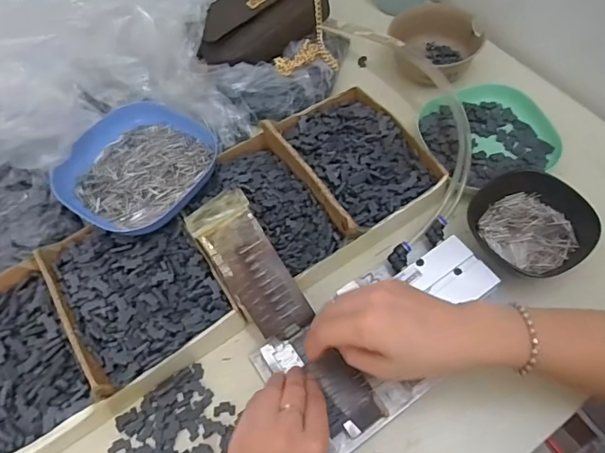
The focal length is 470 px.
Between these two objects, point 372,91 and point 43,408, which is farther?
point 372,91

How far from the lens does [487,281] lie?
416mm

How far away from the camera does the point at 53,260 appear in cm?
46.4

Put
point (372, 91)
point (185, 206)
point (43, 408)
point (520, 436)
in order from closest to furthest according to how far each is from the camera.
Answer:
point (520, 436), point (43, 408), point (185, 206), point (372, 91)

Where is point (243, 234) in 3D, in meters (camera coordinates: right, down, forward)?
(-0.051, 0.007, 0.419)

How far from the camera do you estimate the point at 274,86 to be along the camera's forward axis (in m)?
0.567

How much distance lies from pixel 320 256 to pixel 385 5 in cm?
41.8

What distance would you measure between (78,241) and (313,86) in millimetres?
302

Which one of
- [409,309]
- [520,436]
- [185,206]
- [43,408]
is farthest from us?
[185,206]

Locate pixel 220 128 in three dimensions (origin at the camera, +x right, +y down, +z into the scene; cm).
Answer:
(-8.8, -10.5, 51.8)

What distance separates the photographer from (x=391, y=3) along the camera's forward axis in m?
0.654

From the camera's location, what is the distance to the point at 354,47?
63.4 cm

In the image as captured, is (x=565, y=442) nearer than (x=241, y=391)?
No

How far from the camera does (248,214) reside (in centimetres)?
42.4

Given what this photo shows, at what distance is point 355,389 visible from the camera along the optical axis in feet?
1.293

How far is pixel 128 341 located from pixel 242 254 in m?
0.120

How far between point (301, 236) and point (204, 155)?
13.0 centimetres

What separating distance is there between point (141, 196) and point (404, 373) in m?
0.310

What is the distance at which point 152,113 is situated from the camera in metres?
0.513

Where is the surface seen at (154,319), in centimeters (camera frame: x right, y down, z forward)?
(-12.9, 8.1, 42.8)

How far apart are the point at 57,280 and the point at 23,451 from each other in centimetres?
13.7

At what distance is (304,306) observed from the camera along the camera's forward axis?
415 millimetres

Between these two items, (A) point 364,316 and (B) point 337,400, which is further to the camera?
(B) point 337,400
